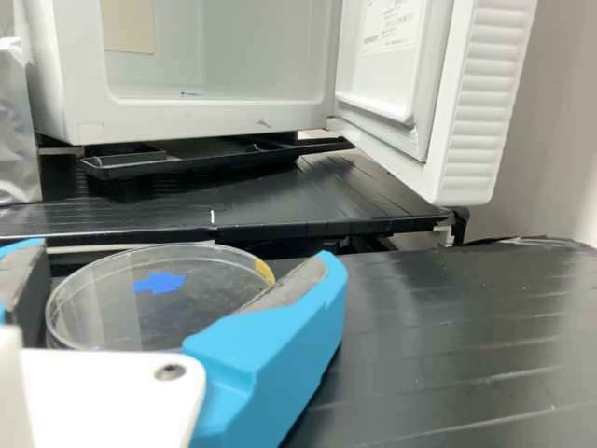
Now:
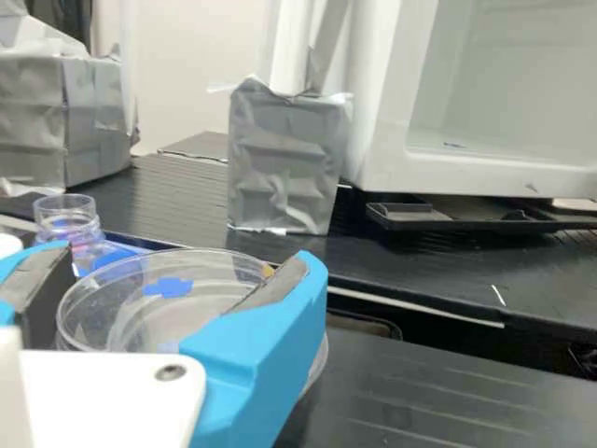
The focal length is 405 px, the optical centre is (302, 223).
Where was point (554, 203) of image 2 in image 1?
[298, 137]
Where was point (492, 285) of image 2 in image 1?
[211, 210]
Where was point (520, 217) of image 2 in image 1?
[252, 149]
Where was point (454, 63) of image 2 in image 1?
[197, 17]
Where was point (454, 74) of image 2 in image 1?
[201, 28]
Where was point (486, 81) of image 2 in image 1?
[228, 33]
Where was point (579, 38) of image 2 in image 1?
out of view
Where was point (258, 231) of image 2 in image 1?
out of view
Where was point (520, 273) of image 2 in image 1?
[245, 196]
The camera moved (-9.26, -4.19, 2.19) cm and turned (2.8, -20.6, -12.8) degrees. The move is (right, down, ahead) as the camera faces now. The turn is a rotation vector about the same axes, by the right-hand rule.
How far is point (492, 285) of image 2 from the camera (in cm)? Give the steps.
Same point in image 1: (211, 210)
Lens distortion: small
With the camera's turn undone = (211, 210) rotated by (-2.8, 20.6, 12.8) degrees = (360, 227)
Shift in x = 360 − 492 = -132 px
Pixels from centre = 360 − 302 = 58 px
Depth = (focal length × move right − pixels from centre × move ahead) / shift = (405 × (-9.26) − 58 × 2.19) / (-132) = (-3750.3 − 127.02) / (-132) = -3877.32 / (-132) = 29.4 cm
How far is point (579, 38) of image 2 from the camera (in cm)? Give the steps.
Same point in image 1: out of view, so can't triangulate
Depth by eye ≈ 47.7 cm
